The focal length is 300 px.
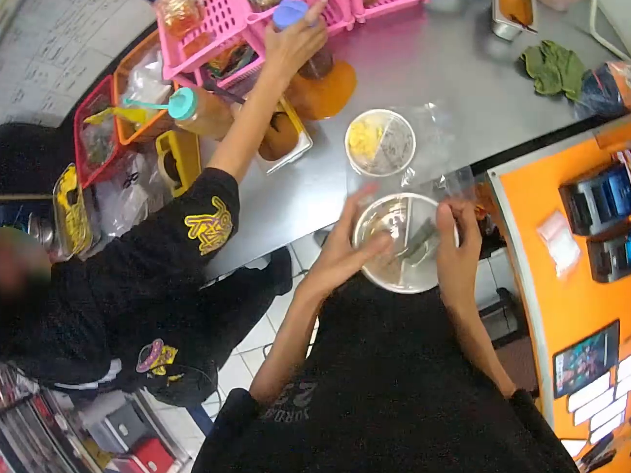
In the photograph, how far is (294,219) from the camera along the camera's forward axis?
25.51 inches

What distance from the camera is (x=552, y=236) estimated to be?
19.77 inches

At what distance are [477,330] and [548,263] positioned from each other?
367 millimetres

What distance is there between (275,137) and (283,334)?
1.336 ft

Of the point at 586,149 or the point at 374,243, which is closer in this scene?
the point at 374,243

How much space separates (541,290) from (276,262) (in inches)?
49.18

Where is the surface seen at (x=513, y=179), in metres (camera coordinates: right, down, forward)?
(0.413, -0.125, 0.523)

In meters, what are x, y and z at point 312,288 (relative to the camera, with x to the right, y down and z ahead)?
(-0.004, 0.064, 0.369)

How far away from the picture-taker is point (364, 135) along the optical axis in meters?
0.529

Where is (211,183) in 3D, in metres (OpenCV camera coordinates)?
(-0.151, -0.077, 0.412)

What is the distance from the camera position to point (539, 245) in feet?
1.682

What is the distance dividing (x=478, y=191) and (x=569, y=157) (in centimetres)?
25.1

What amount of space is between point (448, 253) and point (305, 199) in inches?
14.95

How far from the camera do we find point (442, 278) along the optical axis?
319 millimetres

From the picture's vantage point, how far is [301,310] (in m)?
0.375

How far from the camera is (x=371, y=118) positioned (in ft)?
1.709

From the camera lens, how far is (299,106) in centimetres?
62.4

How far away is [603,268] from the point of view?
447mm

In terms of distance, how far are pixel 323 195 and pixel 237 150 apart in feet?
0.859
